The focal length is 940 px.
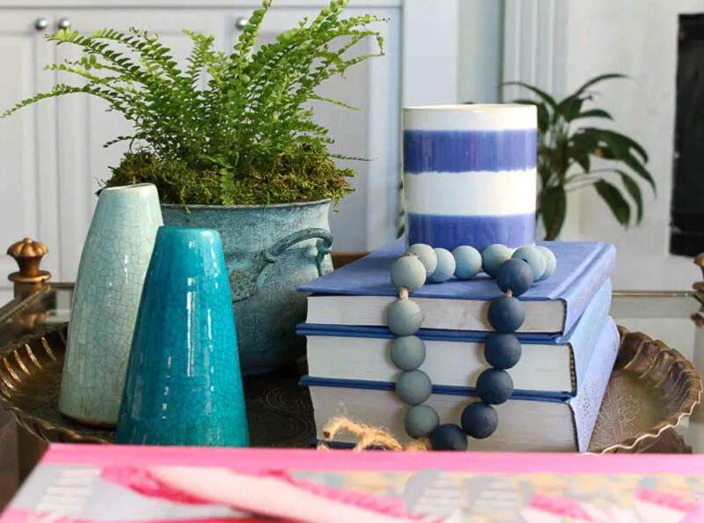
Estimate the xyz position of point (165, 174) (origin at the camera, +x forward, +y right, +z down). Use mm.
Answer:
(671, -133, -62)

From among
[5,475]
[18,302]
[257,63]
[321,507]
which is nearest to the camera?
[321,507]

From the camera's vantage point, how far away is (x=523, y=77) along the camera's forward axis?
2.22 metres

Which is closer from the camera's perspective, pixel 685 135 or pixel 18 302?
pixel 18 302

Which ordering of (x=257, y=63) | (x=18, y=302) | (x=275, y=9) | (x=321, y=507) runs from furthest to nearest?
(x=275, y=9) > (x=18, y=302) > (x=257, y=63) > (x=321, y=507)

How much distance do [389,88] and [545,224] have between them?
46 cm

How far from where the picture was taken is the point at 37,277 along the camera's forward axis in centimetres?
109

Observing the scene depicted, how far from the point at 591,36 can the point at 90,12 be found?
3.96 feet

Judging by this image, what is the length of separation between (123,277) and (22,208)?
1.64m

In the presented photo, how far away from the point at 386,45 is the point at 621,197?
2.03 ft

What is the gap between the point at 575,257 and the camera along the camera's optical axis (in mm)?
674

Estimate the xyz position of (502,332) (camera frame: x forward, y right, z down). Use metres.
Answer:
(0.52, 0.08, 0.04)

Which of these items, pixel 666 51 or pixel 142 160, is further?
pixel 666 51

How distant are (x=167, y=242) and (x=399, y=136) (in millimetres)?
1666

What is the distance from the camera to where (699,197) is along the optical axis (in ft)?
7.88

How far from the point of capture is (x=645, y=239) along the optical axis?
7.98ft

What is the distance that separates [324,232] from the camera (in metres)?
0.70

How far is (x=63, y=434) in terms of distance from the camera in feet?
1.80

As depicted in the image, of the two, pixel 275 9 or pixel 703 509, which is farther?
pixel 275 9

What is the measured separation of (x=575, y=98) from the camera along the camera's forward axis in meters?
2.00

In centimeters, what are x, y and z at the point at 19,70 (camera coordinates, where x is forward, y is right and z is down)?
(208, -73, -42)

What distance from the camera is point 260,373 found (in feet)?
2.35

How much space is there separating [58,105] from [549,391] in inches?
69.6
